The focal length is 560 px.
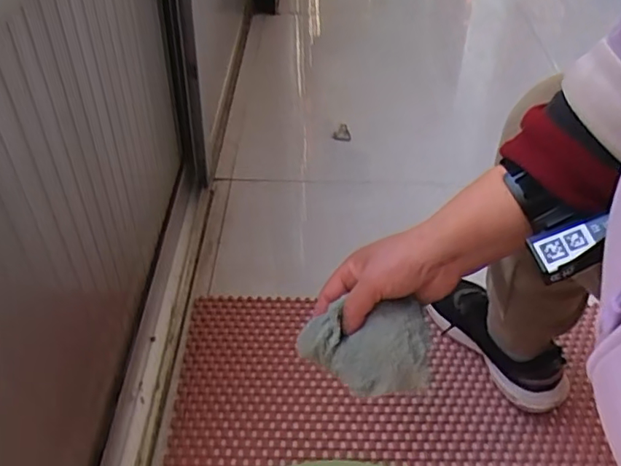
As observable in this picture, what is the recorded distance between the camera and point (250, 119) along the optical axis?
122.5 centimetres

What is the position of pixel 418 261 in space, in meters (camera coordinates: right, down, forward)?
(0.082, 0.022, 0.427)

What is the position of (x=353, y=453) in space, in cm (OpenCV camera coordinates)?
(5.6, 28.3, 71.8)

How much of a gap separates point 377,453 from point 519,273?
307 mm

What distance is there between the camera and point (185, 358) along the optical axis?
2.638 ft

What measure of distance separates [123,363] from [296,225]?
40.8cm

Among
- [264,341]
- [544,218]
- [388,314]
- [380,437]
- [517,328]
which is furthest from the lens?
[264,341]

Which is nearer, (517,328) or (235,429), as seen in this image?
(517,328)

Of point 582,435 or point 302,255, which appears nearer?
point 582,435

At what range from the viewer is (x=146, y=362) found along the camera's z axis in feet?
2.63

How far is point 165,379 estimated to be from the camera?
2.604 feet

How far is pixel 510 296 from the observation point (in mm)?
602

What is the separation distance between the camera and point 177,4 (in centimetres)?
100.6

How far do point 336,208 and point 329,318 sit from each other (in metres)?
0.58

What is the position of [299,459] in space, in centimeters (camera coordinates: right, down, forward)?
(-1.4, 28.7, 71.2)

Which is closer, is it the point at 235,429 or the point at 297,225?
the point at 235,429

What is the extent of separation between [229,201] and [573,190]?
2.305 ft

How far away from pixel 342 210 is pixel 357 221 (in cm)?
3.6

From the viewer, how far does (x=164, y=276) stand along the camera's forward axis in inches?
34.92

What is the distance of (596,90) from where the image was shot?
383mm

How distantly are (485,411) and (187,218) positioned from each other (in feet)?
1.84

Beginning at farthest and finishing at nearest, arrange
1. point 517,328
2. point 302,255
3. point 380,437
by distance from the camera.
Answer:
point 302,255, point 380,437, point 517,328

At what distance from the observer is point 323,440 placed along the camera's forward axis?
2.392 feet
